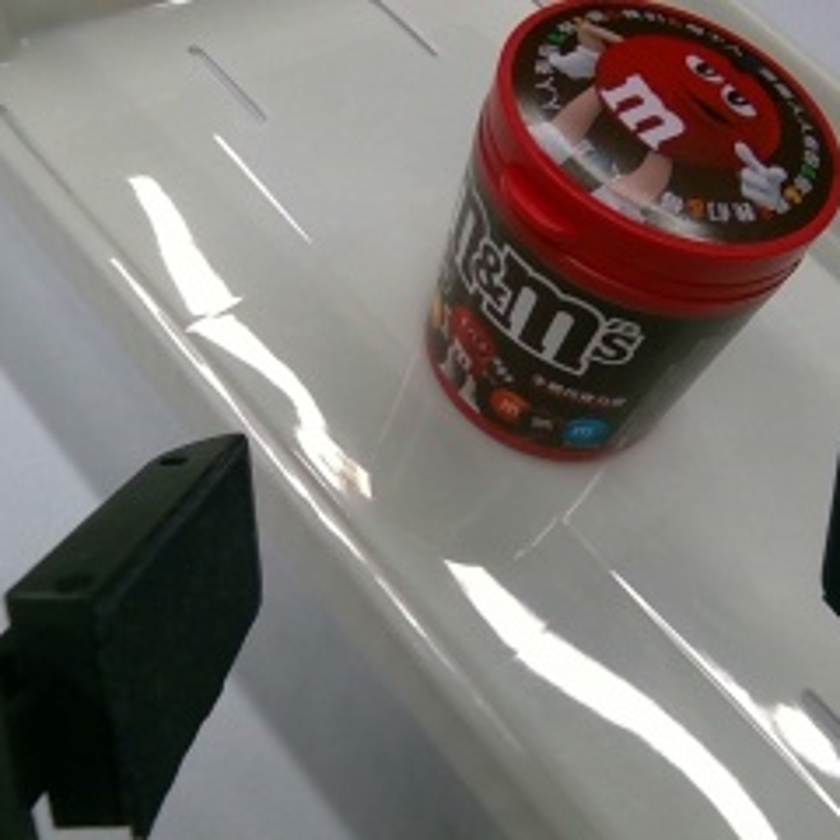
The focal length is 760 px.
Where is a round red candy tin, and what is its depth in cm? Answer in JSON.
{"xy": [656, 180], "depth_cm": 12.0}
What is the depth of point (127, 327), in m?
0.158
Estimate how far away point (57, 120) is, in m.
0.195
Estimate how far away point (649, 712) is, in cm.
15.9
